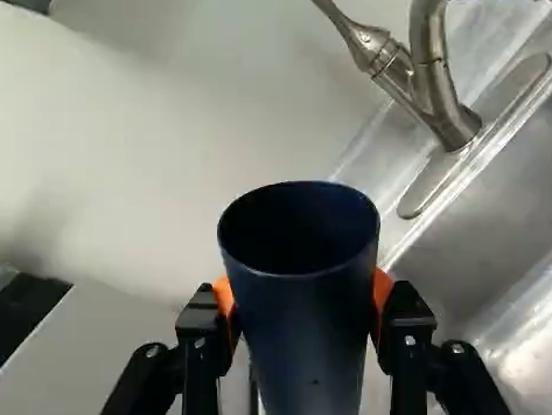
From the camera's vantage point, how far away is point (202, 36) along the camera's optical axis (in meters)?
0.396

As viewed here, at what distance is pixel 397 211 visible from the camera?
0.399m

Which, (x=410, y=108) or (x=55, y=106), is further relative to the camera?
(x=55, y=106)

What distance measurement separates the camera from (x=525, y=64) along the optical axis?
33.3cm

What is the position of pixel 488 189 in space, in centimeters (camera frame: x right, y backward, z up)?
(26.5, -32.5, 2.2)

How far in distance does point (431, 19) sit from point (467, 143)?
0.592 ft

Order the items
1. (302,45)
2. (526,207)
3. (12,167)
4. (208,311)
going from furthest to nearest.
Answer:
(12,167)
(302,45)
(526,207)
(208,311)

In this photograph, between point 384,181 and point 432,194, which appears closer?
point 432,194

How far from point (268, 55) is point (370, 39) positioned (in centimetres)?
15.7

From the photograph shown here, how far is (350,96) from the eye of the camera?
0.432 meters

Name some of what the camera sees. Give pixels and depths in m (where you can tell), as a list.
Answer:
- running tap [428, 45]: 0.239 m
- dark blue cup [309, 337]

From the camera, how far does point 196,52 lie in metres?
0.403

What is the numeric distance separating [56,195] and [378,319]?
518 millimetres

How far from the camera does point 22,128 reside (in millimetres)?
428

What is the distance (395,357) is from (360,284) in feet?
0.116

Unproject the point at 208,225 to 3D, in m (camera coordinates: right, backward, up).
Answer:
(-0.116, -0.497, -0.031)

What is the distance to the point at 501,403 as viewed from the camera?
0.087 m

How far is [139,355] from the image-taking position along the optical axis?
120 mm
